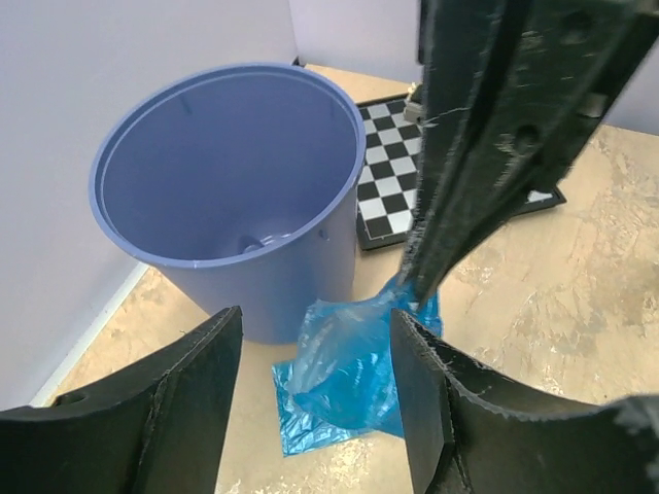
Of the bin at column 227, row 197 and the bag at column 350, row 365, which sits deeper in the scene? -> bin
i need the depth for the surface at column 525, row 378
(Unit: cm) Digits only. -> 49.0
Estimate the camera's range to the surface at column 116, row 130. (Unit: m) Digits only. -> 0.377
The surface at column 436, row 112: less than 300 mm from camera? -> yes
